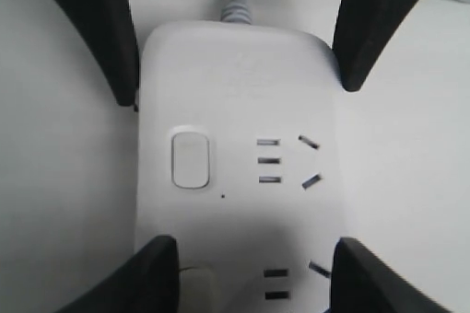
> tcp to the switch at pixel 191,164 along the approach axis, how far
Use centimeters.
3.3
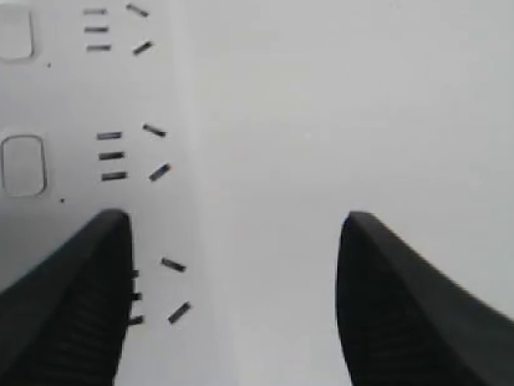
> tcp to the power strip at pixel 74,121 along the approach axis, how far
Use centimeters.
7.4
